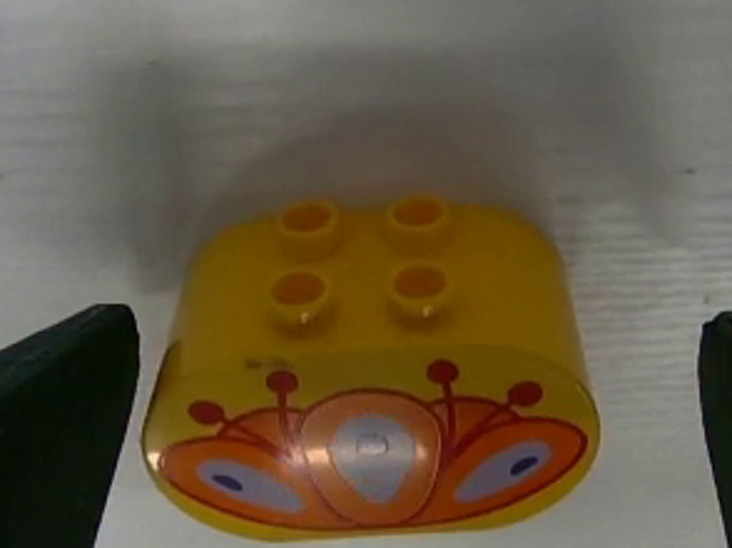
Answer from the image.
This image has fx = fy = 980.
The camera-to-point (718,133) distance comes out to 138 mm.
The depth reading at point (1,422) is 109 mm.
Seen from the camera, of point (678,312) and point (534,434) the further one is point (678,312).
